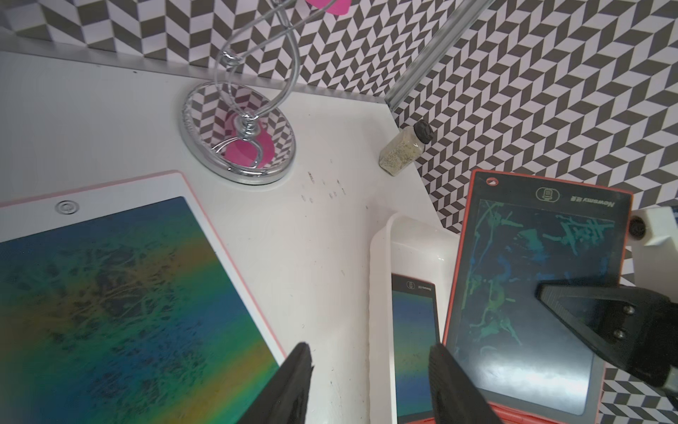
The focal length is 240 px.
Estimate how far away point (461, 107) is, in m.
0.561
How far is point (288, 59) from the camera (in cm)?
42.0
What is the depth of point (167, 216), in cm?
25.7
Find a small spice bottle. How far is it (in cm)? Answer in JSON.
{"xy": [403, 151], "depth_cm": 48.2}
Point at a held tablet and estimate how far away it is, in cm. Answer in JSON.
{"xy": [532, 294], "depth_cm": 21.6}
